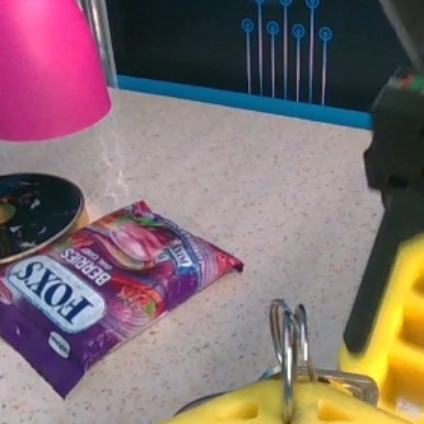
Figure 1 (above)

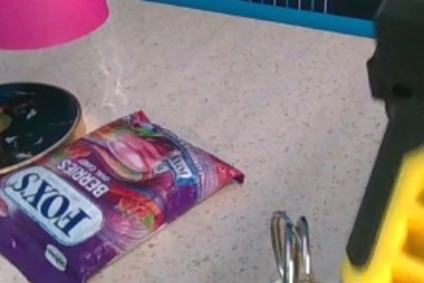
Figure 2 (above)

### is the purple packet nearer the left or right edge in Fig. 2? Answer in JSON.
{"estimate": "left"}

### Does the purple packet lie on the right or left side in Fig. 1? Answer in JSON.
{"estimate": "left"}

